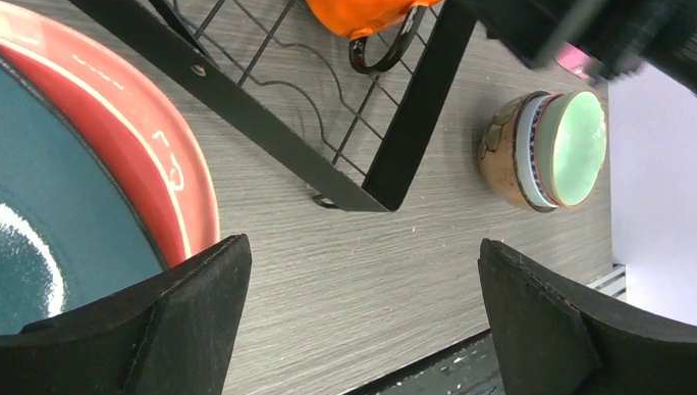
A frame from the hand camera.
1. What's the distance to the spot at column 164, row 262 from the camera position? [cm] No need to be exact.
21 cm.
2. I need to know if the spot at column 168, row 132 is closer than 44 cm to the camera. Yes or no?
Yes.
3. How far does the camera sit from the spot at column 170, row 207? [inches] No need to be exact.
8 in.
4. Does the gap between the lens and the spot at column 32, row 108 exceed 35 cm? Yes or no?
No.
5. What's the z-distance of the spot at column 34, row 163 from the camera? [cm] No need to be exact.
18 cm.
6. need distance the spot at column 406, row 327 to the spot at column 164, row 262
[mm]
269 mm.
